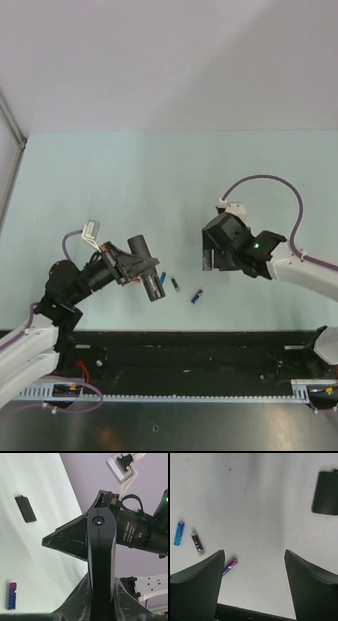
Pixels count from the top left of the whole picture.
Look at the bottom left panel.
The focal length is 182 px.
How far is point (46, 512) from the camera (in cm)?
48.1
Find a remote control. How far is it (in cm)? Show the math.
Location: (25, 509)
Endpoints: (20, 495), (31, 522)
Size in the image = √((31 − 20)² + (522 − 495)²) = 29 px
Actual size ≈ 5.9 cm
Distance from the camera = focal length × actual size ÷ size in the image = 182 × 5.9 ÷ 29 = 37.0 cm
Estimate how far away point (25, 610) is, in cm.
30.8
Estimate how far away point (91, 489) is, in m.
0.79
